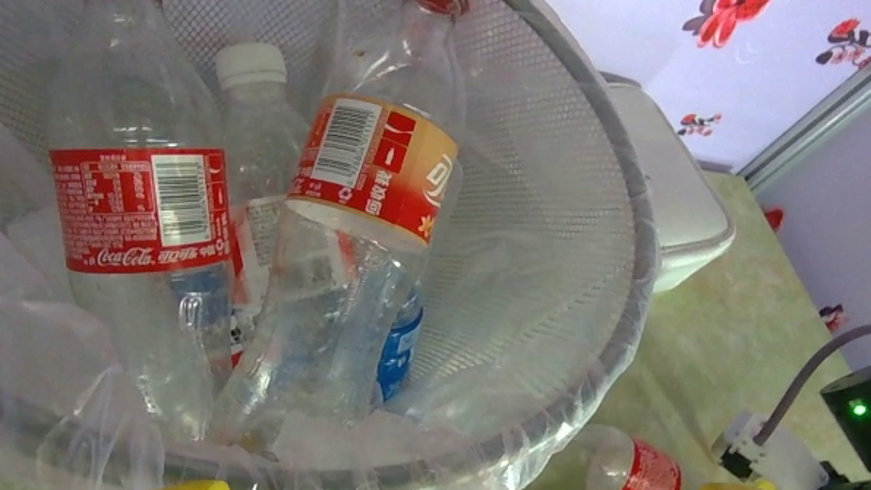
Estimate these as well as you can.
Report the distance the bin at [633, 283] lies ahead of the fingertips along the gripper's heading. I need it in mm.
109

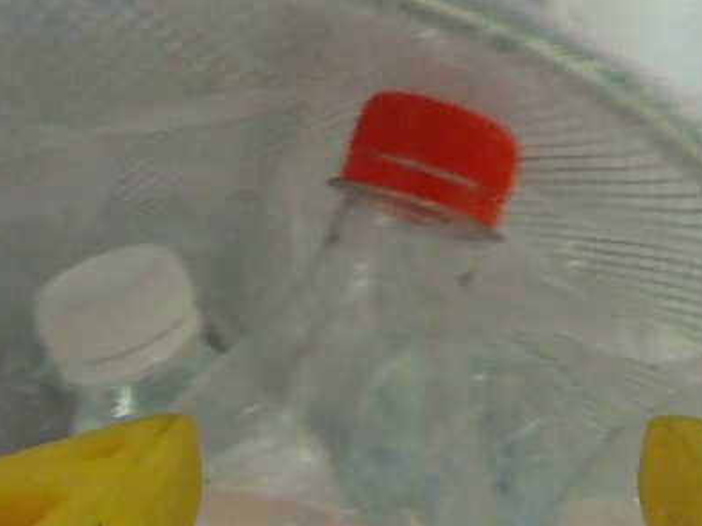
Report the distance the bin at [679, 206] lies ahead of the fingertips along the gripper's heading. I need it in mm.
36

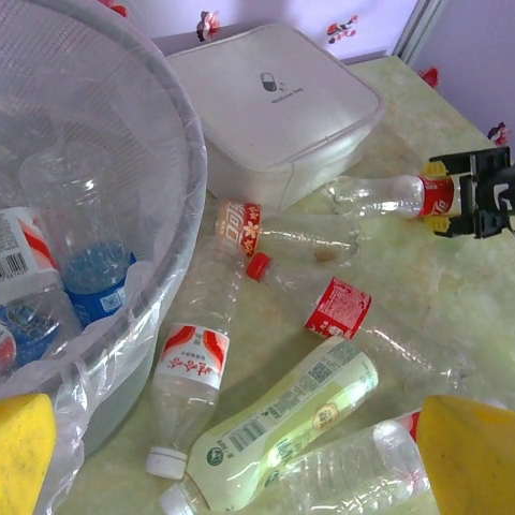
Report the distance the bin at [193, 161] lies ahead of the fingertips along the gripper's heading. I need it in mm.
121

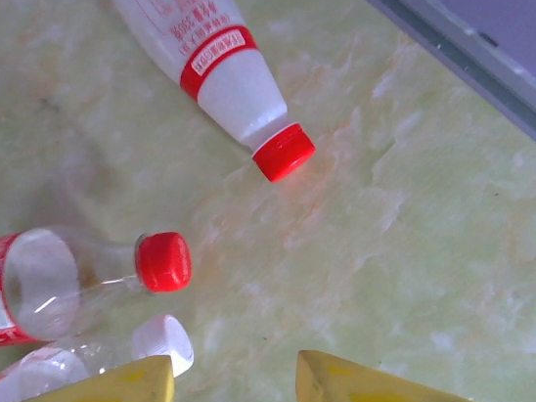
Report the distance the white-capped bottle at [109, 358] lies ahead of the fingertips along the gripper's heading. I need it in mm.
105

